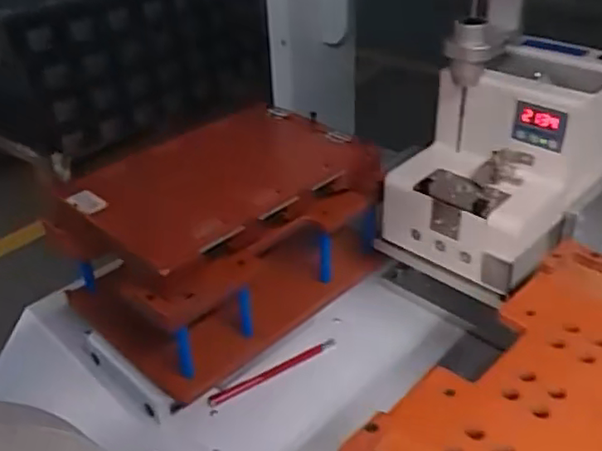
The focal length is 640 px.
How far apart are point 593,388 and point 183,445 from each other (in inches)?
12.79

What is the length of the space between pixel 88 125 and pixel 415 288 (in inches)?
70.13

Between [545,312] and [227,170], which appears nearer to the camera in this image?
[545,312]

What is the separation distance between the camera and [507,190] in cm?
52.3

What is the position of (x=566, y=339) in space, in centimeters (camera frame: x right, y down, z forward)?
(18.0, 7.7, 43.0)

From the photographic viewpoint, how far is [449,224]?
1.718 feet

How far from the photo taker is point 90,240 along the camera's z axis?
0.522 m

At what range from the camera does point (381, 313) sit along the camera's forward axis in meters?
0.647

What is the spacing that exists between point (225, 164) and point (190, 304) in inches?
6.00

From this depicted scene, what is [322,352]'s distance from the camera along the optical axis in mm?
608

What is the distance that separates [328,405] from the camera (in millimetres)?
563

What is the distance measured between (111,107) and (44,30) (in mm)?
336

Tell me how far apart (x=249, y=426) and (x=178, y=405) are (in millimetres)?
64

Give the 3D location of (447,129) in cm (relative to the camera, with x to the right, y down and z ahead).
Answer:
(13.4, -8.8, 58.2)

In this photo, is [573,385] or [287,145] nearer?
[573,385]

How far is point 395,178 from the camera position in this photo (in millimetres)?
551

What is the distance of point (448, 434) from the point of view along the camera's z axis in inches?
14.76

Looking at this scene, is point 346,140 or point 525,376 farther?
point 346,140

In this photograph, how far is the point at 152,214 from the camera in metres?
0.511

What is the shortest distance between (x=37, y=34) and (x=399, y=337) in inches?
68.46

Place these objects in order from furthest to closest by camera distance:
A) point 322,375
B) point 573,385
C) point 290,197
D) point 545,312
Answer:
point 322,375 → point 290,197 → point 545,312 → point 573,385

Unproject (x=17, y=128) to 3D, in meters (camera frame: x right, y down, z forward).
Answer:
(-0.961, -0.328, 2.156)

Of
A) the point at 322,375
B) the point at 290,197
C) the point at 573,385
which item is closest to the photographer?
the point at 573,385
